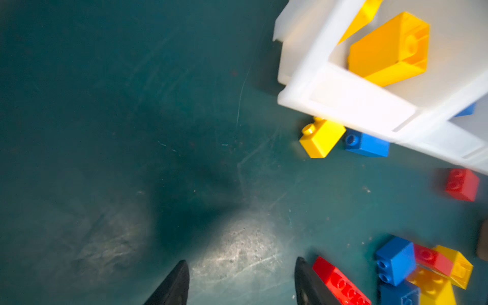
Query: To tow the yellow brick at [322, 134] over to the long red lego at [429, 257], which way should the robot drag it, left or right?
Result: right
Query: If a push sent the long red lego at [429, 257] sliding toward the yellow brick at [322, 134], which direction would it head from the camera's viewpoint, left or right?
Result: left
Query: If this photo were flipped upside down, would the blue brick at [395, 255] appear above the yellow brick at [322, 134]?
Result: yes
